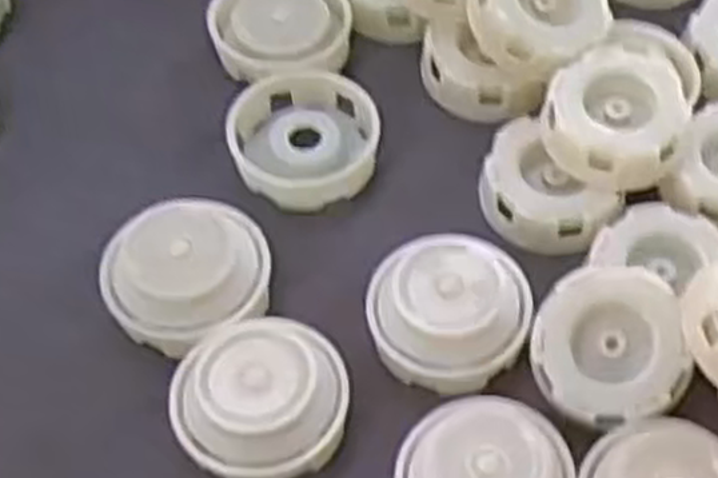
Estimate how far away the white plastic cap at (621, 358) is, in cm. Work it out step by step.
Edge pixels: (529, 358), (692, 358)
Physical size: about 6.5 cm
Size in pixels = 692 - 529 = 163 px
Focal length: about 1070 px
Depth = focal length * physical size / size in pixels = 1070 * 6.5 / 163 = 42.7 cm
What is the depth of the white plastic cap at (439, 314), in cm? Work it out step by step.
Edge pixels: (365, 314), (533, 314)
Physical size: about 6.9 cm
Size in pixels = 533 - 365 = 168 px
Depth = focal length * physical size / size in pixels = 1070 * 6.9 / 168 = 43.9 cm
